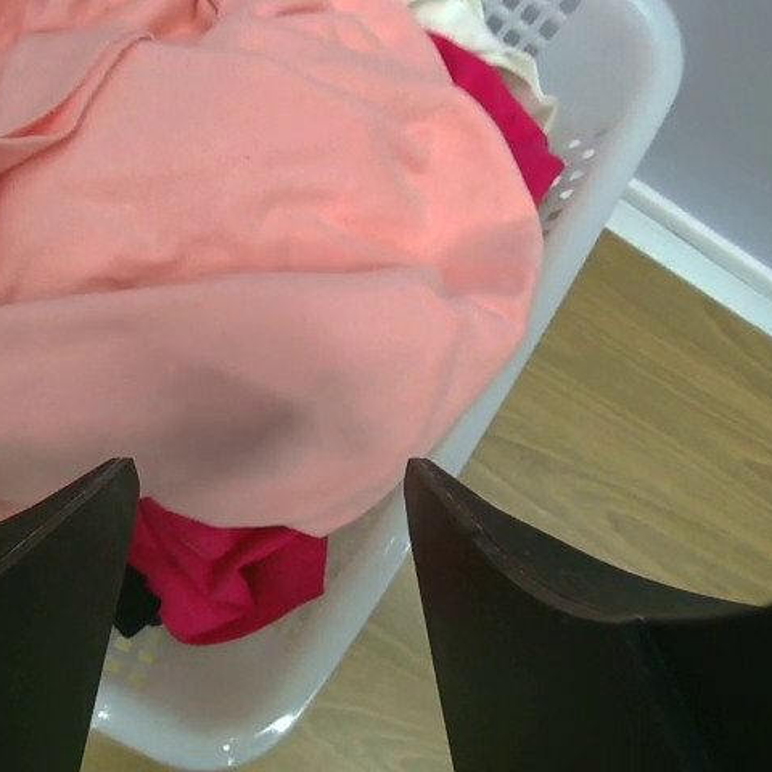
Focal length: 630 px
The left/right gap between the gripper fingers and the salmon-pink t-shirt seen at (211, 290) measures 0.7 inches left.
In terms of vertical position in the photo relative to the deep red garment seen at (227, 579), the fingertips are further up.
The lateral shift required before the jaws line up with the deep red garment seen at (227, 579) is 0.8 inches left.
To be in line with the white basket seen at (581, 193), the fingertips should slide 4.7 inches right.
